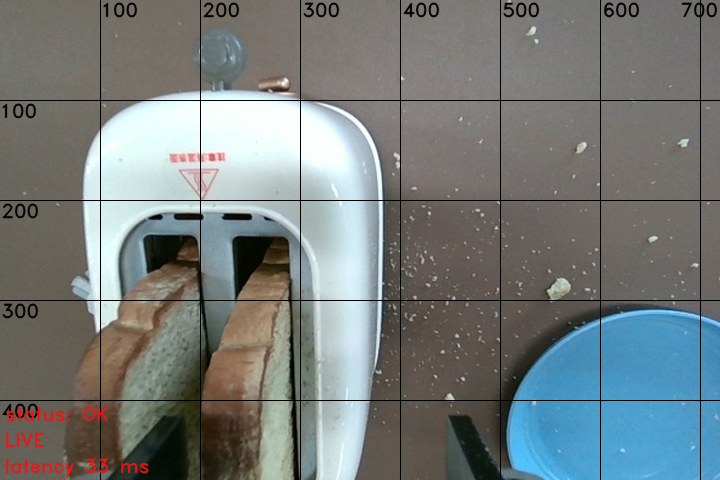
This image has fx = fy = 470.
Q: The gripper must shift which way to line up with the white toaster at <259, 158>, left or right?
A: I'd say left.
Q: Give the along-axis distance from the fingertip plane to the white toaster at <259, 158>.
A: Around 3.8 centimetres to go.
